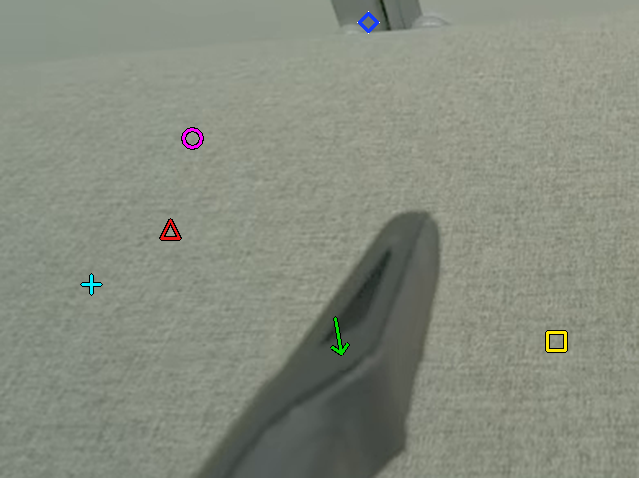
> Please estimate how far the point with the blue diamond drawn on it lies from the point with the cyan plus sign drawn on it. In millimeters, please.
497 millimetres
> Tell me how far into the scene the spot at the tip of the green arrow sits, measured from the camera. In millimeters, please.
86 millimetres
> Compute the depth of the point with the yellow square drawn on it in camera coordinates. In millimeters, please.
209 millimetres
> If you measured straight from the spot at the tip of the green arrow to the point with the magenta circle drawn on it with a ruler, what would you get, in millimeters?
273 millimetres
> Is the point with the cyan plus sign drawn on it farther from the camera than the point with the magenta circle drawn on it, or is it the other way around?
the point with the magenta circle drawn on it
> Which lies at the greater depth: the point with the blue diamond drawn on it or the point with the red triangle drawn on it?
the point with the blue diamond drawn on it
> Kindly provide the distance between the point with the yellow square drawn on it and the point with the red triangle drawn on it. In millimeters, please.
145 millimetres
